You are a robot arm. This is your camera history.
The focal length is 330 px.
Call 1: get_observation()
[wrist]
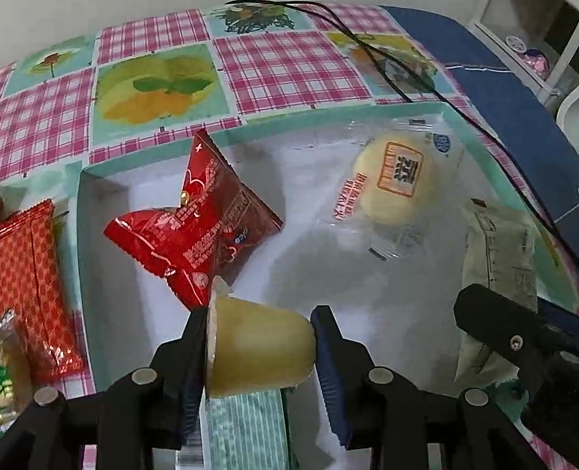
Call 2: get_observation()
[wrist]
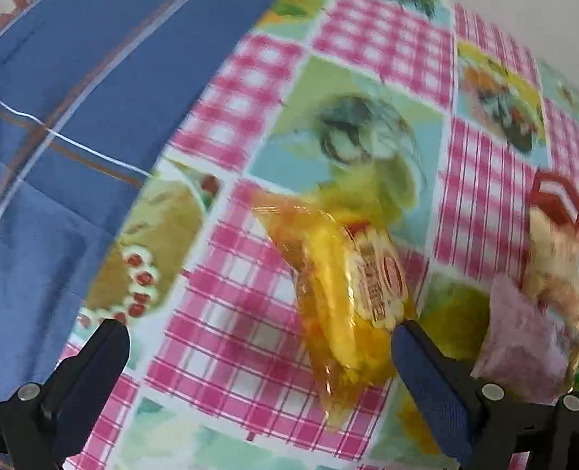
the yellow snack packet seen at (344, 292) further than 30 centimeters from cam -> No
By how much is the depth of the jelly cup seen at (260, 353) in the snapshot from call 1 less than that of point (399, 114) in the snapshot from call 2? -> 12.1 centimeters
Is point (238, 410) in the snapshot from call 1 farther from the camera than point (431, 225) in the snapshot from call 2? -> No
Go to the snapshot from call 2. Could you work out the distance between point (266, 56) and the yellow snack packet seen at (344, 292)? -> 18.1 centimeters
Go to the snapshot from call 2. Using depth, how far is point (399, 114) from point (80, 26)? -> 28.5 centimeters
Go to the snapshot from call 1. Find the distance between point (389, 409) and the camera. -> 6.7 centimeters
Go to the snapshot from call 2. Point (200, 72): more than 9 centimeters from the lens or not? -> Yes
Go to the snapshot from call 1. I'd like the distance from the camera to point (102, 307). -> 15.9 centimeters
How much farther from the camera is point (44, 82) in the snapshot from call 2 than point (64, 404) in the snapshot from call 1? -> 12.4 centimeters
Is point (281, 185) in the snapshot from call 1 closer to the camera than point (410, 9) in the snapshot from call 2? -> Yes
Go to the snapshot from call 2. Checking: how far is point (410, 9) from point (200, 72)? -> 22.8 centimeters
